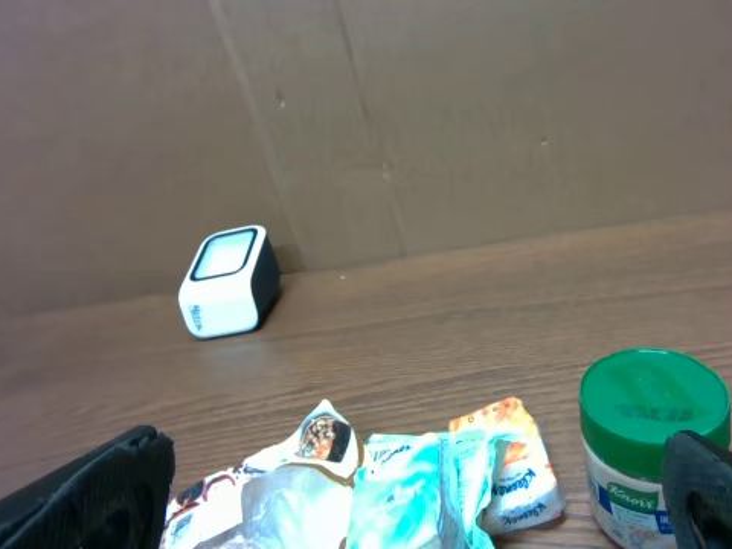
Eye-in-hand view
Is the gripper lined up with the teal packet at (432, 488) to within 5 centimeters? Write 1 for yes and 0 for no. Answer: 0
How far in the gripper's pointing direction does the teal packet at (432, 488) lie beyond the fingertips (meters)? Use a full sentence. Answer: Along the tool axis, the teal packet at (432, 488) sits beyond the tool tip by 0.091 meters.
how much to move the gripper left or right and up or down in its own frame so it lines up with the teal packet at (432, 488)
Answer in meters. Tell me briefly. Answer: It's 0.002 meters right and 0.111 meters down.
